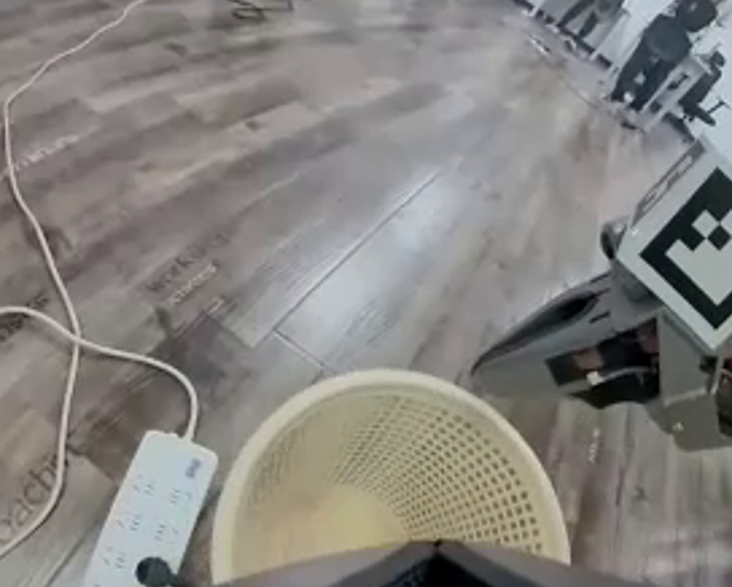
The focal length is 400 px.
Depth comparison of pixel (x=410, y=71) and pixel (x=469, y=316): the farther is pixel (x=410, y=71).
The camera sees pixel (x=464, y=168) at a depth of 114.0 cm.
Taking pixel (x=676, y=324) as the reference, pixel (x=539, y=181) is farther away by 114.8 cm.
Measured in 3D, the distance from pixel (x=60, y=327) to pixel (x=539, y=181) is 135.5 cm.
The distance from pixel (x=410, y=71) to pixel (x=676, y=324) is 155.5 cm.
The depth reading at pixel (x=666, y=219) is 14.4 cm.
